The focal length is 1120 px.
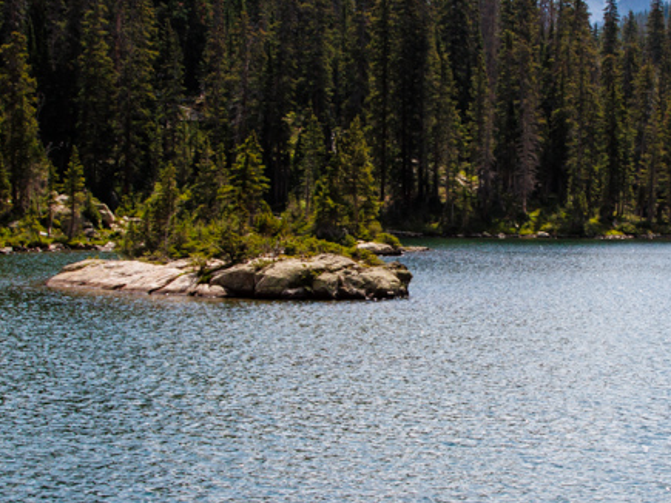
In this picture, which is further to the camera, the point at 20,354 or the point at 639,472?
the point at 20,354

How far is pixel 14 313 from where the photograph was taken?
49.5 m

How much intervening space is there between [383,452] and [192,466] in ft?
13.3

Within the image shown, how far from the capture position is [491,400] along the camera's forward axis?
1178 inches

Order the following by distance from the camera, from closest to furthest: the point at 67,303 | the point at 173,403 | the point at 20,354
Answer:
1. the point at 173,403
2. the point at 20,354
3. the point at 67,303

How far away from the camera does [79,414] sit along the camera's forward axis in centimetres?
2837

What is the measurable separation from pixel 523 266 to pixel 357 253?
20.8 metres

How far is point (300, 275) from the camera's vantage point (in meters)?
58.5

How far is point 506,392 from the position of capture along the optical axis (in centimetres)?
3109

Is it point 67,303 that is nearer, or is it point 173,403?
point 173,403

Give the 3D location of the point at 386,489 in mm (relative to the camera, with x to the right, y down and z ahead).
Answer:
(978, 4496, 20919)

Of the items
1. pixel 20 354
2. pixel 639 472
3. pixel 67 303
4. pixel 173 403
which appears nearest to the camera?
pixel 639 472

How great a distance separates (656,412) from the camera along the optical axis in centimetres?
2787

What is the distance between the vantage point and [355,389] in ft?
104

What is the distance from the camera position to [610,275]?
72238 millimetres

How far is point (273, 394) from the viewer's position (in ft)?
102

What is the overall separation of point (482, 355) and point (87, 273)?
33.0m

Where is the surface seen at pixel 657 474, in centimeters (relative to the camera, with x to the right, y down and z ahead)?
(640, 443, 2158)

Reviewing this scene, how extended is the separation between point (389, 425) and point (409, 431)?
853 millimetres

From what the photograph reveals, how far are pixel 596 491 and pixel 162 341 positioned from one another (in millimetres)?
23794

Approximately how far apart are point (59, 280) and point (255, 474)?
44642 mm

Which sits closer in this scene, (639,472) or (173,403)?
(639,472)

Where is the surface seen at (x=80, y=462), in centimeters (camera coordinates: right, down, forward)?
(-515, 432, 2330)
